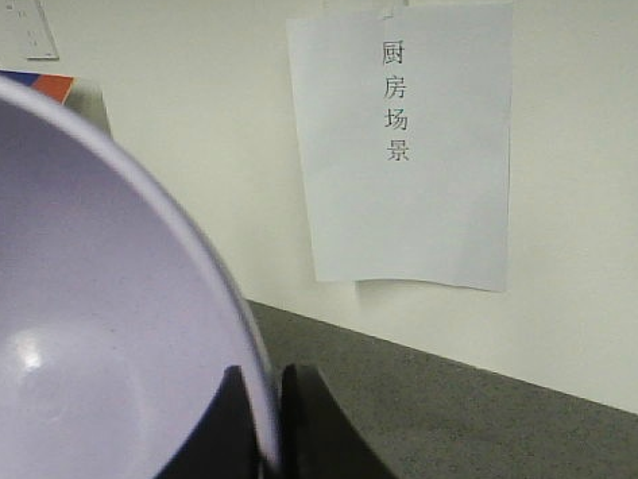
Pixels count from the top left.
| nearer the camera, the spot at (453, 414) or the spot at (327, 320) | the spot at (453, 414) |
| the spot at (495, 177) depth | 66.6 centimetres |
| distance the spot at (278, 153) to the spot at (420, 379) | 31.6 centimetres |
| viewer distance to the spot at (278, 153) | 81.0 centimetres |
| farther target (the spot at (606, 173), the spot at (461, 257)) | the spot at (461, 257) |
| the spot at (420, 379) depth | 78.3 centimetres |
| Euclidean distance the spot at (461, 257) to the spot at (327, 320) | 24.3 centimetres |
